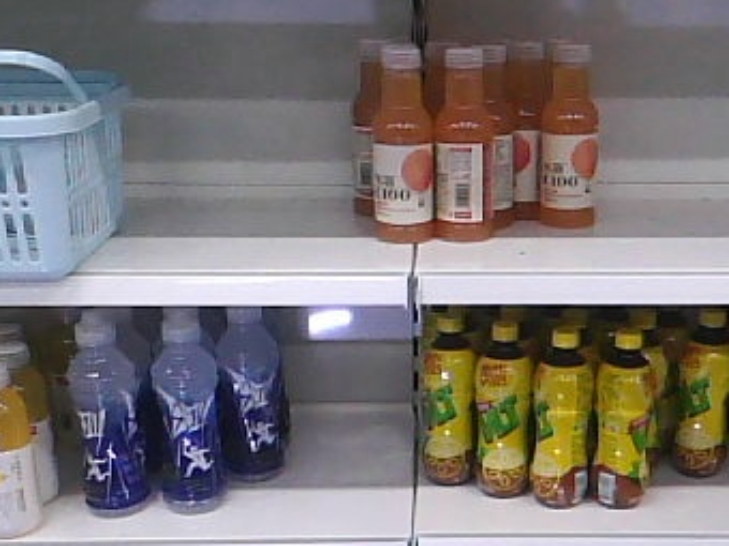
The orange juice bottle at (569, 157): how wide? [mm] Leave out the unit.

61

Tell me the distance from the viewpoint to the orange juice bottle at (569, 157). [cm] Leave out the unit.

118.0

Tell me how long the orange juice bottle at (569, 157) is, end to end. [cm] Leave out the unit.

19.8

